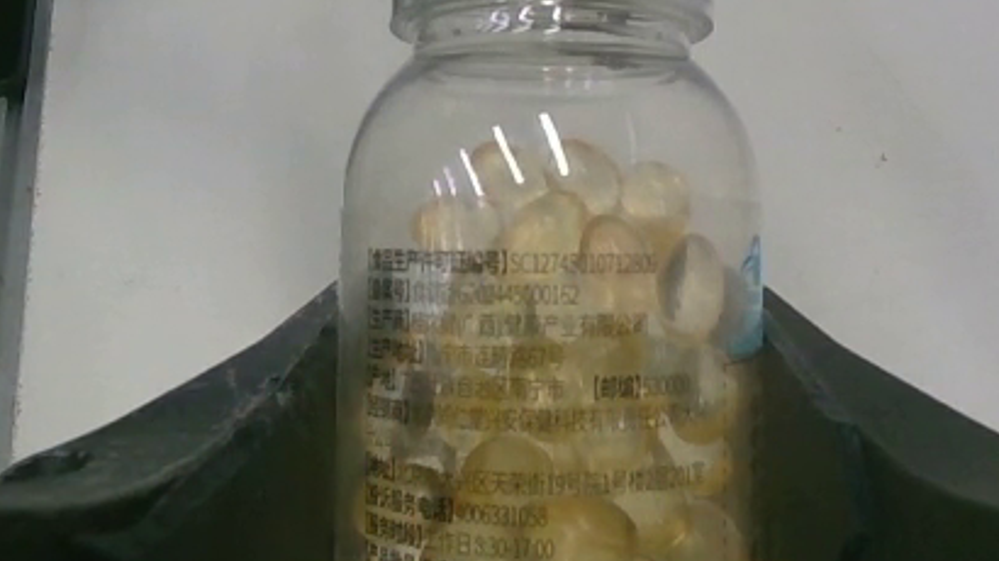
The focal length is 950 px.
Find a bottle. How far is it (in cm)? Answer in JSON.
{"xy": [549, 393], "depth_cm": 9.2}
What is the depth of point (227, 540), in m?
0.075
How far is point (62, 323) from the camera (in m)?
0.398
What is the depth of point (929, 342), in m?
0.414
